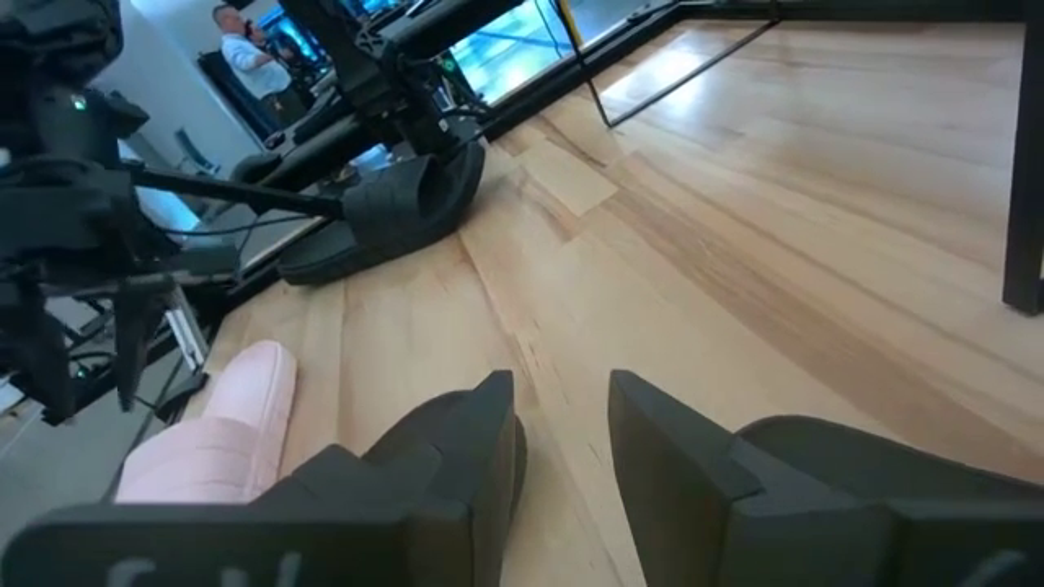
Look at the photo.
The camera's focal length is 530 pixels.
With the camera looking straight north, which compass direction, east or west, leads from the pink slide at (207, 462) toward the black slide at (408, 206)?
east

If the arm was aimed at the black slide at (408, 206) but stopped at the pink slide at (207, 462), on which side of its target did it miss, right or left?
left

